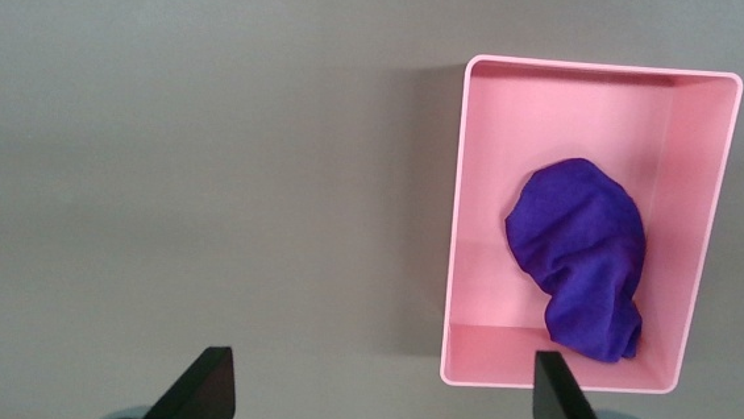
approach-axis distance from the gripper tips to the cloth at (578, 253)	37.7cm
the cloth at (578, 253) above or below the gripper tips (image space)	Above
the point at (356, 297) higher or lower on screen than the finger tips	Higher
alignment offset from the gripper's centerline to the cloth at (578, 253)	Right by 18.2cm; down by 6.8cm
